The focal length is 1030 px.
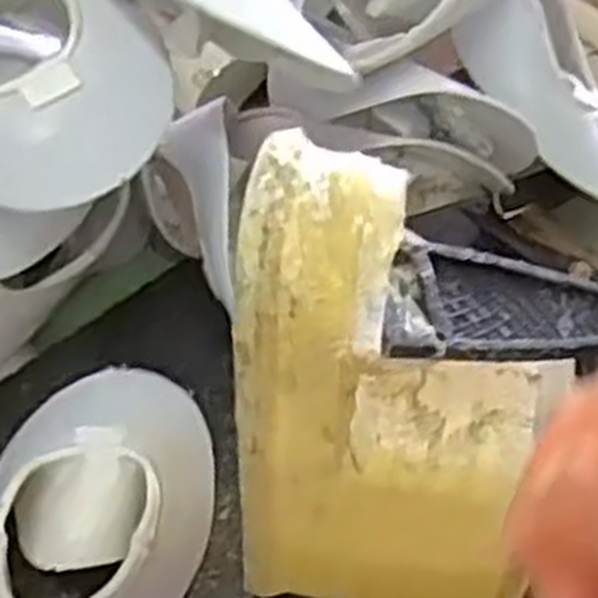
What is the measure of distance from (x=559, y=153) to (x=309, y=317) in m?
0.268

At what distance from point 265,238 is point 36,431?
23.6cm

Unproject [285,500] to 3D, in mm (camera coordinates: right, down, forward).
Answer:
(-5, 74, 378)

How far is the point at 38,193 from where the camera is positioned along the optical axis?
474mm

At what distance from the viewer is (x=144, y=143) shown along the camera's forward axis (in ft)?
1.574

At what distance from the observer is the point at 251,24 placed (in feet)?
1.414

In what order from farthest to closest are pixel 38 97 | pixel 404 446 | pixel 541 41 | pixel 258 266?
pixel 541 41, pixel 38 97, pixel 404 446, pixel 258 266

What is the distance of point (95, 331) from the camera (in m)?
0.557

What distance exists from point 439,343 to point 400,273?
0.104 feet

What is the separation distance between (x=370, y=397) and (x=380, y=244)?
0.077 meters

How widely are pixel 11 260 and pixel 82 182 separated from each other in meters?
0.058

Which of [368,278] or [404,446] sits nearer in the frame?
[368,278]

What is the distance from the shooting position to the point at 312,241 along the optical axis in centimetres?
32.0

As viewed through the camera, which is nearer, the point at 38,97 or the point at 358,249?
the point at 358,249

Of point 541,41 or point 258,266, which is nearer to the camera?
point 258,266

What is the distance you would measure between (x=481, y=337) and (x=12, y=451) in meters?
0.257

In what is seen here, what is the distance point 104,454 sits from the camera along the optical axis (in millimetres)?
472

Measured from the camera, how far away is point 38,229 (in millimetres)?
508

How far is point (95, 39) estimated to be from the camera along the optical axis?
18.65 inches

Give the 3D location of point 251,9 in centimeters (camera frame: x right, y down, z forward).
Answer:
(-1.9, -11.8, 43.6)

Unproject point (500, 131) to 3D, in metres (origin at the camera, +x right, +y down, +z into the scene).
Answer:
(0.106, -0.088, 0.543)

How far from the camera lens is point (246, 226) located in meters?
0.316

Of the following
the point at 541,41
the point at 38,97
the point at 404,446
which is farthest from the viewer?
the point at 541,41
